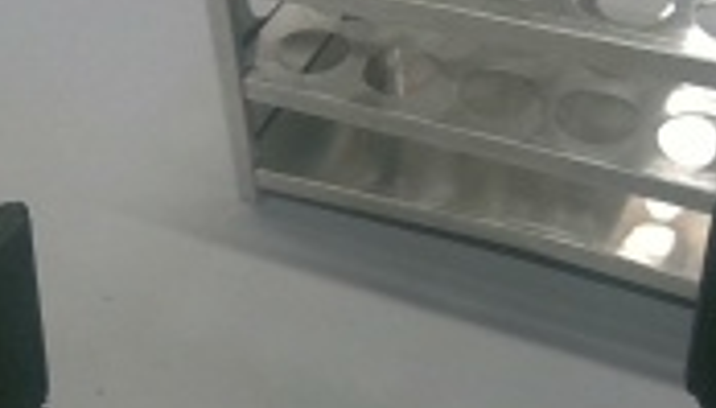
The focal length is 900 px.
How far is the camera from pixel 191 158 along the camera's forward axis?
10.31 inches

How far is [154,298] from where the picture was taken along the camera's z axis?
0.733 feet

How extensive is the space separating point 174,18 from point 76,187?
3.42 inches

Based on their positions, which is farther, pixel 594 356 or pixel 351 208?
pixel 351 208

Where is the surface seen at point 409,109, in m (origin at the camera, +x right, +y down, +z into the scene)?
(0.011, -0.021, 0.205)

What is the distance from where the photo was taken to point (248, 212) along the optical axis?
0.246 metres

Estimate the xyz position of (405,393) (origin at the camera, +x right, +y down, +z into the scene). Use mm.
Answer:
(11, 43, 203)

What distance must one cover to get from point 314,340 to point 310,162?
4.9 centimetres

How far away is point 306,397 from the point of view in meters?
0.202

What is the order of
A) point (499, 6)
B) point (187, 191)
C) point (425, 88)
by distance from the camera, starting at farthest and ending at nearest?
1. point (187, 191)
2. point (425, 88)
3. point (499, 6)

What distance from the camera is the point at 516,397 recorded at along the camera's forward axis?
0.202 metres

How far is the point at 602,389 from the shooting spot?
7.99 inches

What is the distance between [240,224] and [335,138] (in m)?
0.035

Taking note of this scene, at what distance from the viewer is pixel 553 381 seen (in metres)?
0.205

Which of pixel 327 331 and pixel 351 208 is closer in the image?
pixel 327 331

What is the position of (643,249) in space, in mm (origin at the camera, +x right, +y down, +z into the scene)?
(64, 11, 207)

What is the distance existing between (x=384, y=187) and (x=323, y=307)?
34 mm

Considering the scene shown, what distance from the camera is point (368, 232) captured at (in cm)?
23.9

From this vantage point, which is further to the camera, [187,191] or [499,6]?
[187,191]

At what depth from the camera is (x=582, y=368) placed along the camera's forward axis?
207 millimetres

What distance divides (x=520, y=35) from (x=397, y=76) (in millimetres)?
36

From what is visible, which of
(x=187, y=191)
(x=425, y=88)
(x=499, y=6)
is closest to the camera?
(x=499, y=6)
